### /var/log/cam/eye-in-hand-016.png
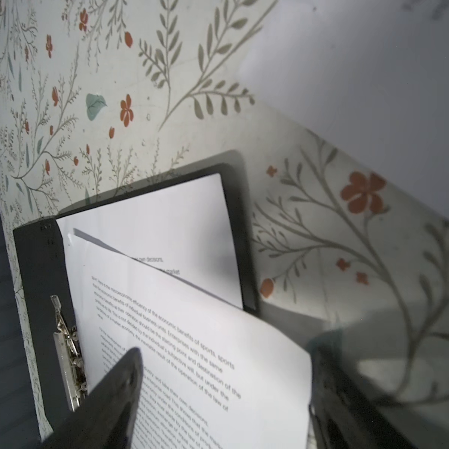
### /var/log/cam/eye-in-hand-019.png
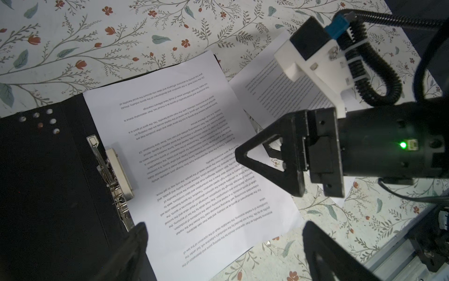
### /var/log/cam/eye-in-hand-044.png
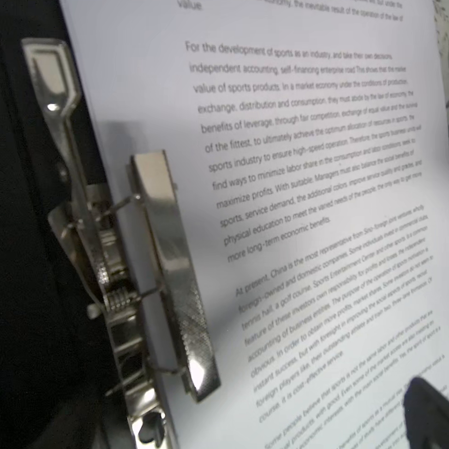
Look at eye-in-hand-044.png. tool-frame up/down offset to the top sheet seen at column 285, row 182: 4.1 cm up.
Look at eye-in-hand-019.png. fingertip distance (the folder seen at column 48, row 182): 25.7 cm.
